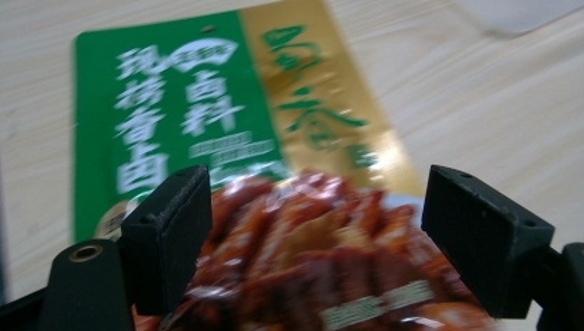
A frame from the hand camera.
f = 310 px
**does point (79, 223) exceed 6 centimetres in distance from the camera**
Yes

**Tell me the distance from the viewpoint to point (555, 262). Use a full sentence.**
The camera sees point (555, 262) at a depth of 6.3 centimetres.

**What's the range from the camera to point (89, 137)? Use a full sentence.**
The photo places point (89, 137) at a depth of 16.4 centimetres.

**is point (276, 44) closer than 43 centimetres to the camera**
Yes

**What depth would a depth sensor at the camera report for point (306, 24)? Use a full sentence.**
Point (306, 24) is at a depth of 20.4 centimetres.

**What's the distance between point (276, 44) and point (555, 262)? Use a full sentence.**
Between point (276, 44) and point (555, 262), the distance is 17.5 centimetres.

